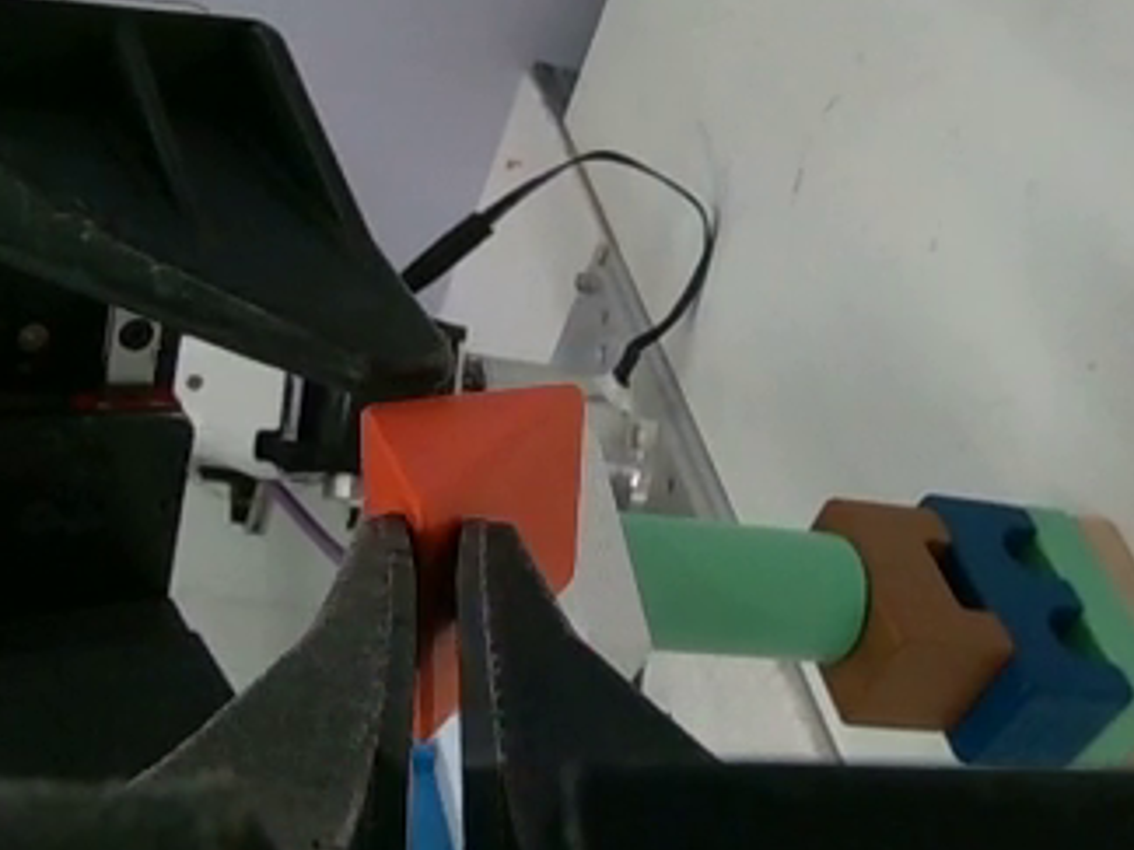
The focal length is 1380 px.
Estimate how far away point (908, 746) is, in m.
0.414
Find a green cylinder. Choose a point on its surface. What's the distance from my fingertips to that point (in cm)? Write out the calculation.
Where the fingertips would meet: pixel (449, 506), depth: about 14.9 cm
Green cylinder: pixel (733, 589), depth: about 29.3 cm
Forward = object depth - fingertip depth = 29.3 - 14.9 = 14.4 cm
Right of the fingertips: about 5.9 cm
Down from the fingertips: about 3.5 cm
Straight-line distance = sqrt(forward^2 + right^2 + down^2) = sqrt(14.4^2 + 5.9^2 + 3.5^2) = 16.0 cm
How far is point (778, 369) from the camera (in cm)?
52.7
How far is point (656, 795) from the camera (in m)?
0.035
